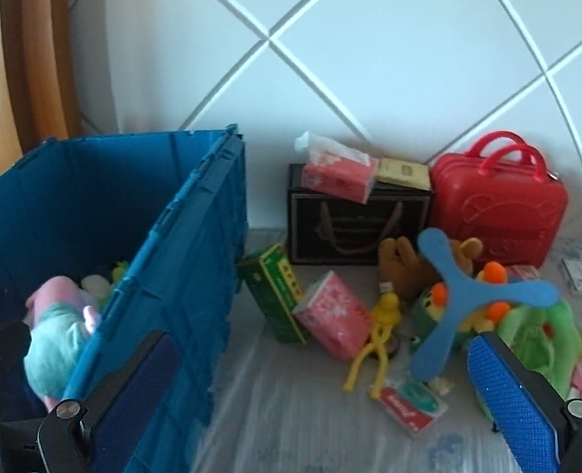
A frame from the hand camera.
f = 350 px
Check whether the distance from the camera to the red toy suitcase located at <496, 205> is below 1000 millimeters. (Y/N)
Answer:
Y
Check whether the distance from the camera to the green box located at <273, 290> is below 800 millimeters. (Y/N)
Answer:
Y
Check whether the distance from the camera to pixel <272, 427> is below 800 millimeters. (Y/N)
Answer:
Y
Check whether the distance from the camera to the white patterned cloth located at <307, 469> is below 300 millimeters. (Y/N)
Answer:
N
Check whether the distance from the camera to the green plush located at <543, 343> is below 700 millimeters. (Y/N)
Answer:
Y
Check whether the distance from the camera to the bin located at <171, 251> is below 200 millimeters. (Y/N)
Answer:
N
